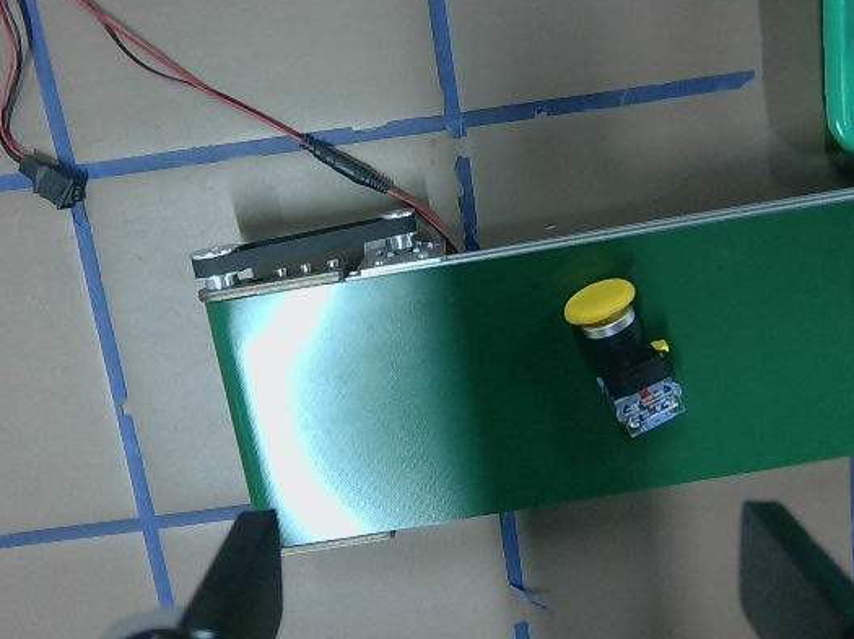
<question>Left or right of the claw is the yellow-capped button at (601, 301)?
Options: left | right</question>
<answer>right</answer>
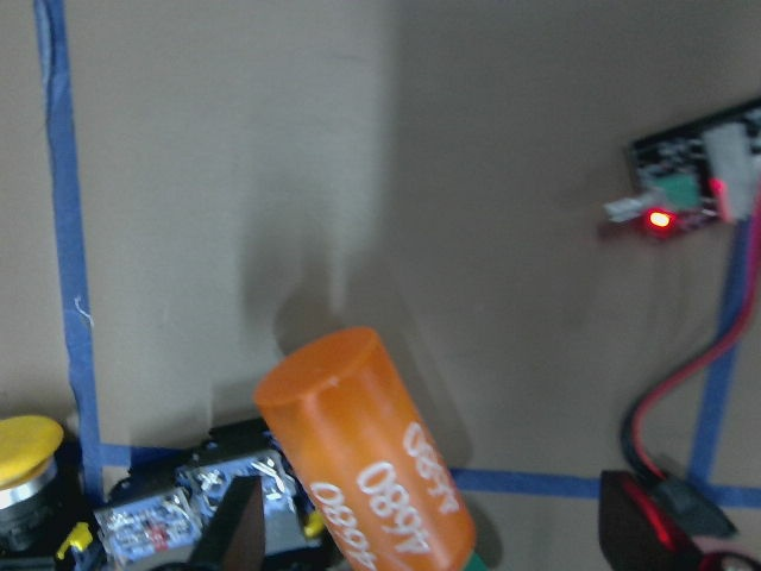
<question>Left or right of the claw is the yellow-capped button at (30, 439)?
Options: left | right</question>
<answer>left</answer>
